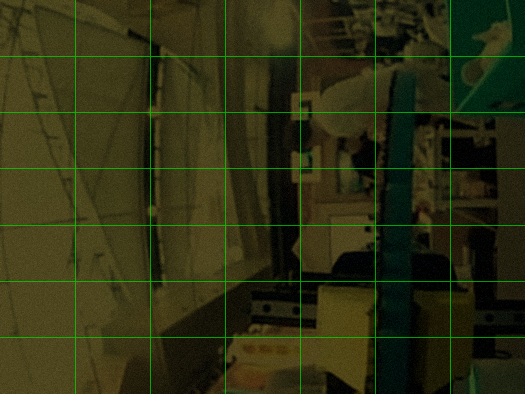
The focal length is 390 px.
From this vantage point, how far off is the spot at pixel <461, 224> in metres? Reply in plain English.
Seen from the camera, the spot at pixel <461, 224> lies at a depth of 2.50m.
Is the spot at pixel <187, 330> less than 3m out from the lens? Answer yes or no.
no
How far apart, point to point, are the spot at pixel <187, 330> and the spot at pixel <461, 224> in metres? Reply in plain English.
From the spot at pixel <187, 330> to the spot at pixel <461, 224> it is 4.80m.
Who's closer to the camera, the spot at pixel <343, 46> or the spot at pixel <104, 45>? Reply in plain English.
Between the spot at pixel <104, 45> and the spot at pixel <343, 46>, the nearer to the camera turns out to be the spot at pixel <104, 45>.
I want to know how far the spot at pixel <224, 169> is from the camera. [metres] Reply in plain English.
From the viewpoint of this photo, the spot at pixel <224, 169> is 7.10m away.
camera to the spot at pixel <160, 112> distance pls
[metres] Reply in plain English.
The camera sees the spot at pixel <160, 112> at a depth of 6.02m.
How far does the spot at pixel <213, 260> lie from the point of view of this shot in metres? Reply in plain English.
The scene depth at the spot at pixel <213, 260> is 6.86m.
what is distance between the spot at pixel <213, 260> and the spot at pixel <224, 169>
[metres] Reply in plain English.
The real-world distance between the spot at pixel <213, 260> and the spot at pixel <224, 169> is approximately 1.61m.
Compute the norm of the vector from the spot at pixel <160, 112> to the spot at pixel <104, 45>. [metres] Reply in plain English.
In the real scene, the spot at pixel <160, 112> and the spot at pixel <104, 45> are separated by 1.45m, point to point.
